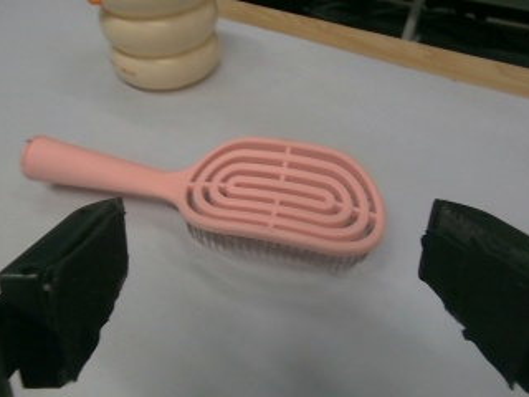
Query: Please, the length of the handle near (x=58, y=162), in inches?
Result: 3.9 inches
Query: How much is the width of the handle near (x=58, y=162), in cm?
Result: 2.2 centimeters
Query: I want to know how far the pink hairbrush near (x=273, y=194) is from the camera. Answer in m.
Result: 0.201 meters
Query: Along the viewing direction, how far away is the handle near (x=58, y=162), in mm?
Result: 223 millimeters
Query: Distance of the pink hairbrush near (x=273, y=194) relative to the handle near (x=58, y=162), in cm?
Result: 13.4 centimeters
